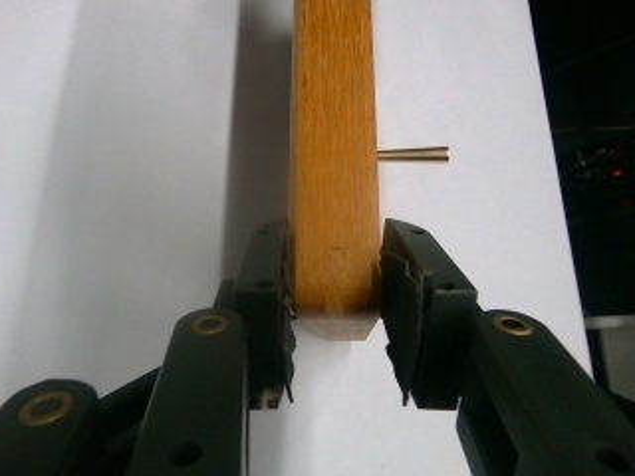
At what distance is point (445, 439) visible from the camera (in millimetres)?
253

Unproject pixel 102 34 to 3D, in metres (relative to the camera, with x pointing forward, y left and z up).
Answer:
(0.162, 0.084, 0.079)

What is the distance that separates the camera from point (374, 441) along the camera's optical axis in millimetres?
215

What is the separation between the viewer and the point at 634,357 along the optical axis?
1.467 meters

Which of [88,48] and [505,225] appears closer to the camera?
[88,48]

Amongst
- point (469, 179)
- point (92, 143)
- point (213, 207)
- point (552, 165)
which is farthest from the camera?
point (552, 165)

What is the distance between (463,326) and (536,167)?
0.411m

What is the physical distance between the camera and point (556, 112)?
1433mm

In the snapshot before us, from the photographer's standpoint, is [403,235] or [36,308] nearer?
[403,235]

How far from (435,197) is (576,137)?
1.388 m

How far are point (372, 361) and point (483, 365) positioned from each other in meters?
0.164

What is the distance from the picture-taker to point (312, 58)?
0.384 feet

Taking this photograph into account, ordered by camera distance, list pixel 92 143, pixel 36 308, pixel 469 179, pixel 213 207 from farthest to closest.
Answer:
pixel 469 179 → pixel 213 207 → pixel 92 143 → pixel 36 308

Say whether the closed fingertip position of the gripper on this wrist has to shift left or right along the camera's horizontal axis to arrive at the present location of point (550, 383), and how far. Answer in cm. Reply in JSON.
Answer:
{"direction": "right", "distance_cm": 2.9}

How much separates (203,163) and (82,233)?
2.27 inches

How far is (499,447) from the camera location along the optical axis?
0.213 ft

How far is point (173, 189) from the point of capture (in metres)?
0.170

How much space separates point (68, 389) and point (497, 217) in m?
0.346

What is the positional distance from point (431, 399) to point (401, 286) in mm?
21

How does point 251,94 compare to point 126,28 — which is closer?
point 126,28

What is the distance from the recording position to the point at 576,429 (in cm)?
5.1

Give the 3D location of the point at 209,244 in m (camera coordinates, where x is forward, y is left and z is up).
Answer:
(0.176, 0.045, -0.003)

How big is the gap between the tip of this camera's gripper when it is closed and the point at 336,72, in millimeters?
51

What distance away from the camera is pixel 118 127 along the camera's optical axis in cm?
15.9

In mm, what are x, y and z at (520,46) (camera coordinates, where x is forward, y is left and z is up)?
(470, -216, 205)

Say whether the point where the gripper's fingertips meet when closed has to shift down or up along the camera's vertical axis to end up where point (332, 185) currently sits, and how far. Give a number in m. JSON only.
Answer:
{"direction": "up", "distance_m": 0.019}

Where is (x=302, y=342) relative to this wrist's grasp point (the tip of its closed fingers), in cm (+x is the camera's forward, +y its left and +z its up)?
(8.6, 0.9, -4.1)
